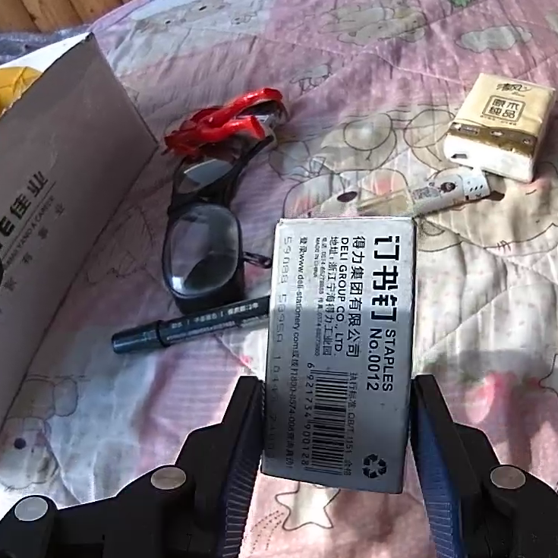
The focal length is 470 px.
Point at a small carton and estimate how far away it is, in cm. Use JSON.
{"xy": [339, 352], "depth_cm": 11.2}
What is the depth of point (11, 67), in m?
0.322
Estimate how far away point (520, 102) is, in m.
0.261
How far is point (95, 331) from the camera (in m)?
0.273
